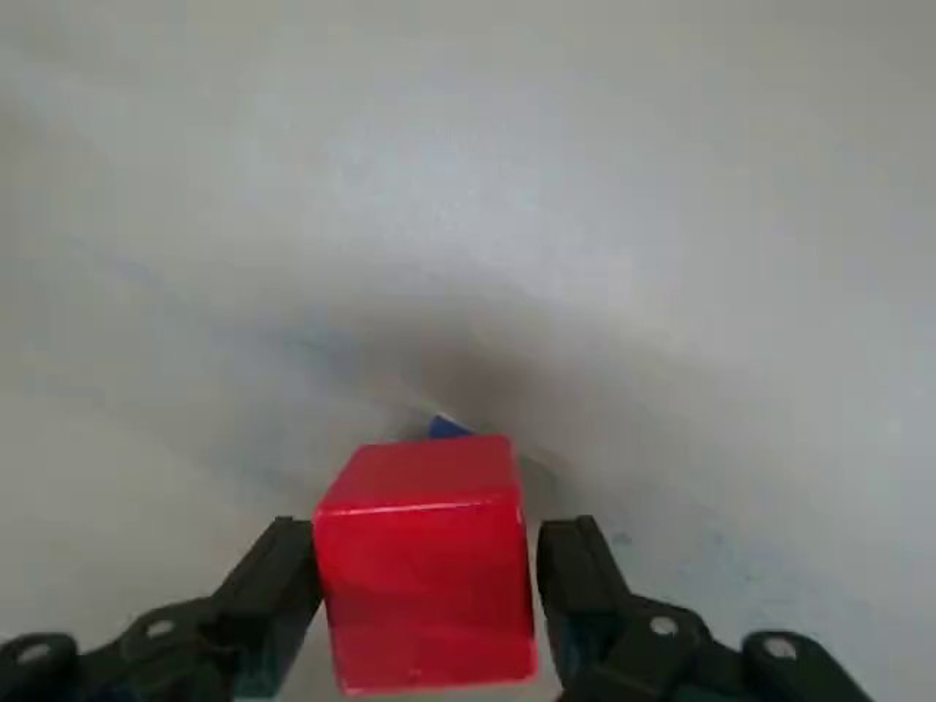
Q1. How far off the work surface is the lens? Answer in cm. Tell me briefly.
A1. It's 22.7 centimetres up.

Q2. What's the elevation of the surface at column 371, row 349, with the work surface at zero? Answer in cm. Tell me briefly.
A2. It's 0.0 centimetres up.

